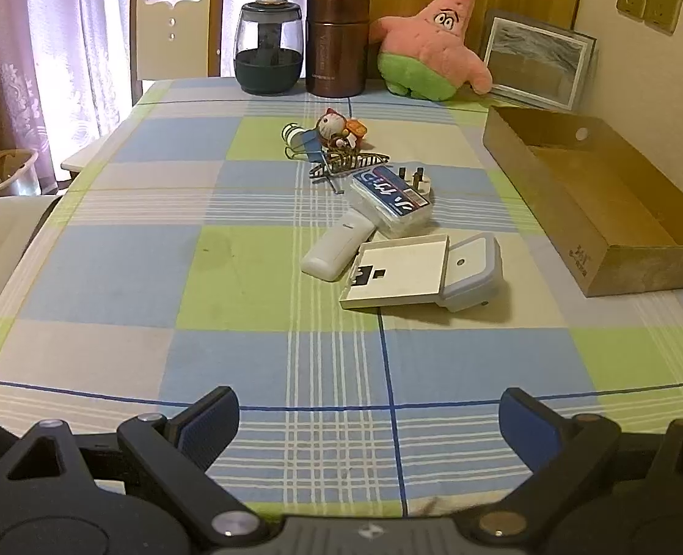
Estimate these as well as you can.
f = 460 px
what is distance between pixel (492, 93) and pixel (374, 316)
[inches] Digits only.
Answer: 24.7
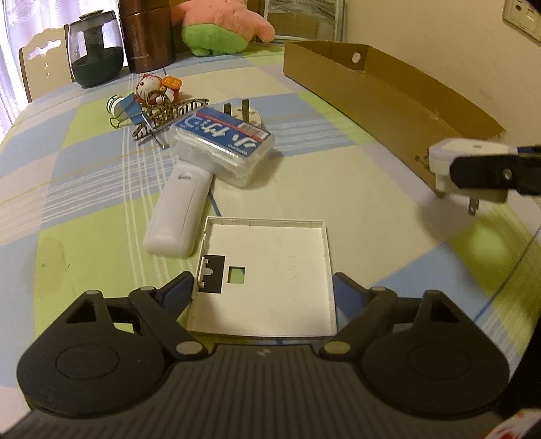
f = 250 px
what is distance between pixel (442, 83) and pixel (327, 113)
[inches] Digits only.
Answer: 9.5
